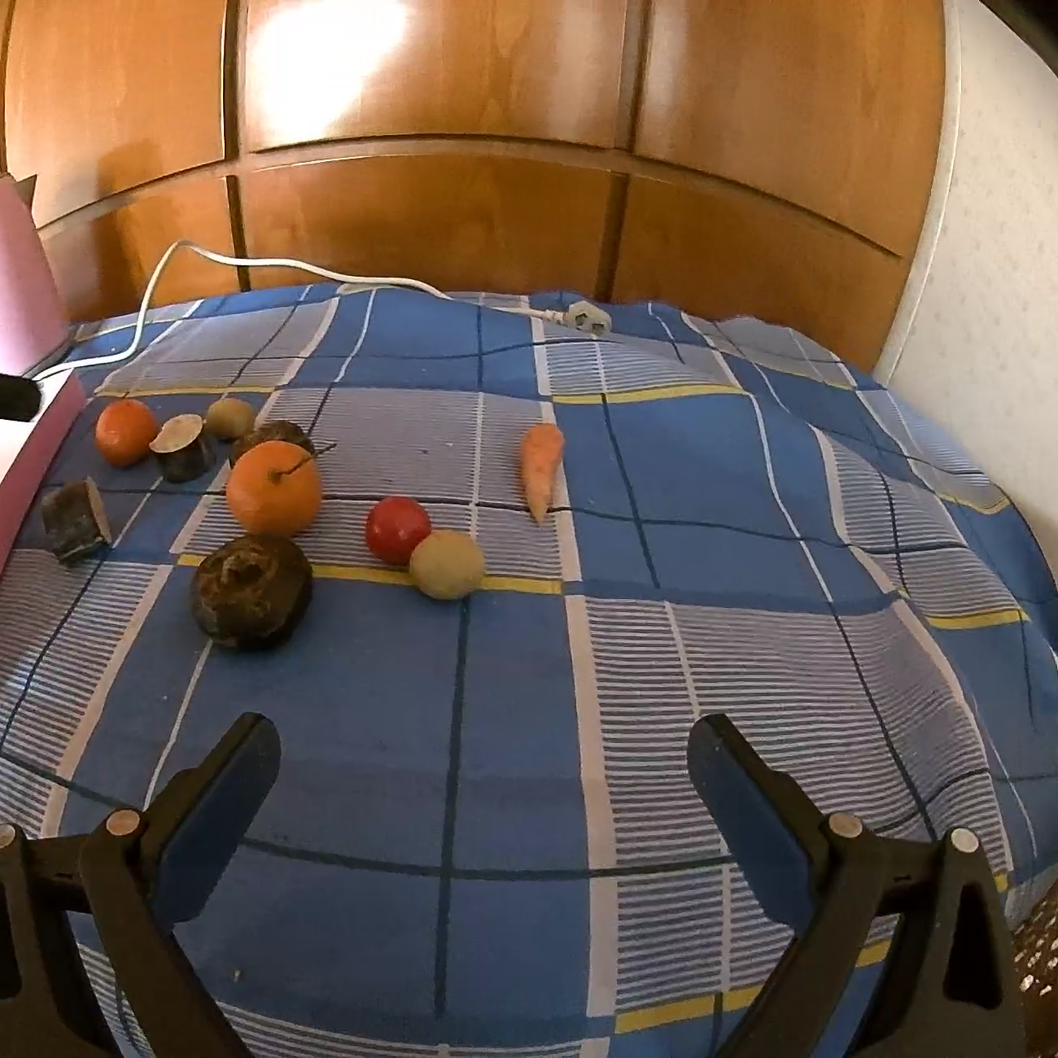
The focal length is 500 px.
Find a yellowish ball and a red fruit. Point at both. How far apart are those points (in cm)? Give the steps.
Yellowish ball: pixel (445, 563), depth ~ 17.6 cm
Red fruit: pixel (395, 523), depth ~ 18.5 cm
Difference in the image plane ~ 2.5 cm
Depth difference = 18.5 - 17.6 = 0.9 cm
Total distance = sqrt(difference in the image plane**2 + depth difference**2) = sqrt(2.5**2 + 0.9**2) = 2.7 cm
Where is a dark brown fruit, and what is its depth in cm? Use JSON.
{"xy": [251, 589], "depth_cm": 15.4}
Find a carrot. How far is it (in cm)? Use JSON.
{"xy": [544, 442], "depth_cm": 23.8}
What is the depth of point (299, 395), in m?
0.287
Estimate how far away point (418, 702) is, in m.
0.155
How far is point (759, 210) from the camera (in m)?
0.360
